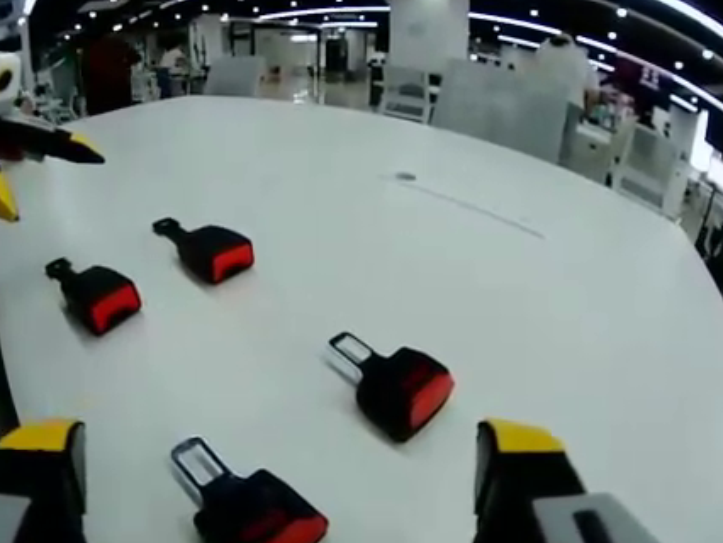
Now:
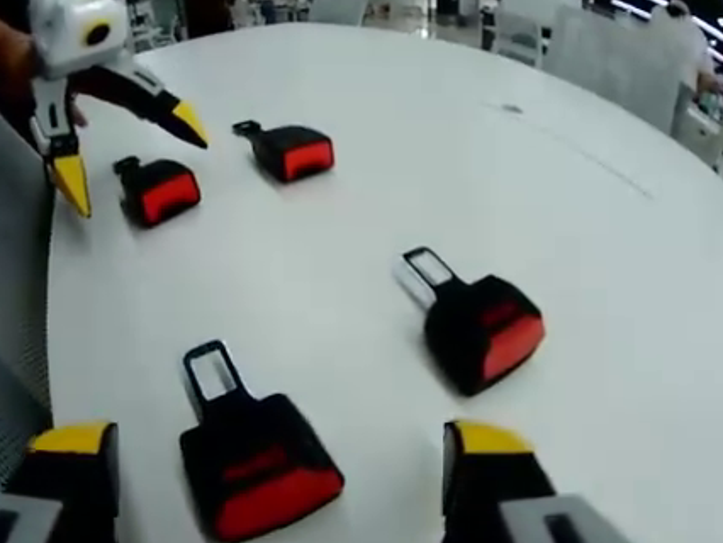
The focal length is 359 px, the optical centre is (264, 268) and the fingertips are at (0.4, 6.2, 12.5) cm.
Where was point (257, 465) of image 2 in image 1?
[266, 525]
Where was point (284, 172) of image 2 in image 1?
[212, 274]
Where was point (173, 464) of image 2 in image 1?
[188, 541]
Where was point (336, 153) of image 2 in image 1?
[255, 251]
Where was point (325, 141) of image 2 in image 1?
[245, 243]
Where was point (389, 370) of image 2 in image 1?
[332, 435]
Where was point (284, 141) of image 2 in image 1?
[210, 246]
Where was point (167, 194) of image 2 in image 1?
[112, 304]
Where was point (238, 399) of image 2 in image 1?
[228, 481]
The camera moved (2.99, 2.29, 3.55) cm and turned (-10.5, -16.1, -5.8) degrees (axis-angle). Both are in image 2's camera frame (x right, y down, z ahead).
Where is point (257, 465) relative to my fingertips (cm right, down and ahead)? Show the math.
Match in image 1: (266, 525)
Lens distortion: too large to triangulate
Depth ~ 10.6 cm
Right of the camera ~ -0.2 cm
Down from the camera ~ 6.5 cm
From the fingertips = (right, down, depth) - fingertips = (-0.2, 6.5, 10.6) - (0.4, 6.2, 12.5) = (-0.6, 0.3, -1.9) cm
Is that point where the fingertips would close? yes
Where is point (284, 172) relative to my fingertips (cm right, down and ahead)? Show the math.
Match in image 1: (212, 274)
Lens distortion: too large to triangulate
Depth ~ 27.2 cm
Right of the camera ~ 1.5 cm
Down from the camera ~ -7.5 cm
From the fingertips = (right, down, depth) - fingertips = (1.5, -7.5, 27.2) - (0.4, 6.2, 12.5) = (1.1, -13.7, 14.7) cm
Is that point where the fingertips would close? no
